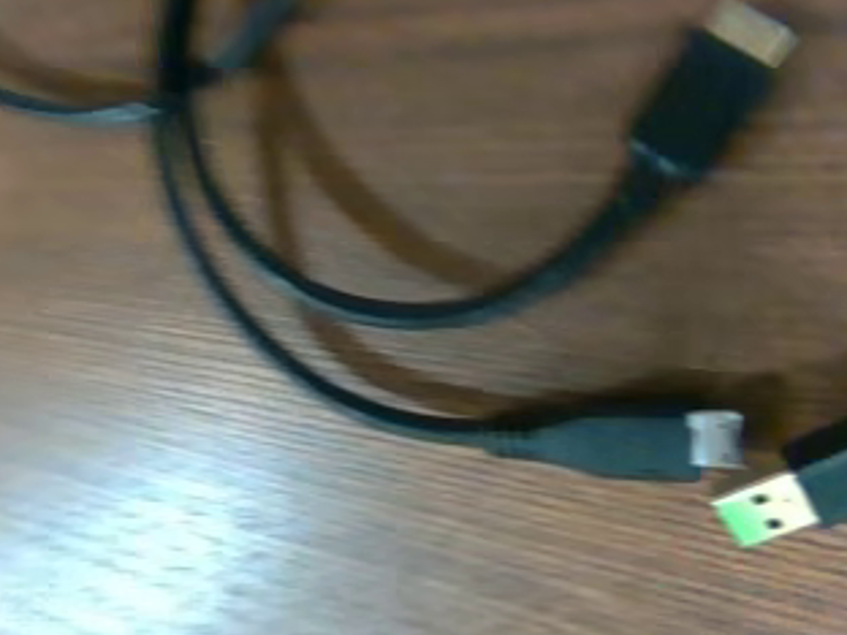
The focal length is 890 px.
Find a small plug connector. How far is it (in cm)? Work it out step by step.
Position in the image: (718, 85)
Edge pixels: (660, 170), (761, 15)
Size in pixels = √((761 − 660)² + (170 − 15)²) = 185 px
Real size ≈ 2.9 cm
Distance from the camera = focal length × real size / size in pixels = 890 × 2.9 / 185 = 14.0 cm
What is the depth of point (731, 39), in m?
0.15
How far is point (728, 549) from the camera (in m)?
0.16
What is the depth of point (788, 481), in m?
0.14
